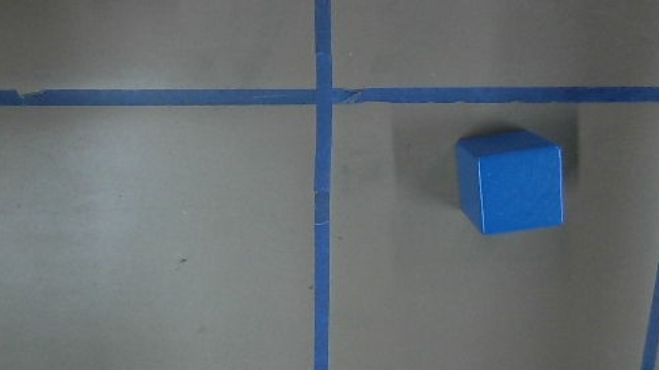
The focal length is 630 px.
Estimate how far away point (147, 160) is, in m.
0.406
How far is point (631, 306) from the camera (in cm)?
44.5
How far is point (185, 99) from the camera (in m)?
0.396
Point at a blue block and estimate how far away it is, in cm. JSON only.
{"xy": [511, 172], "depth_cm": 36.2}
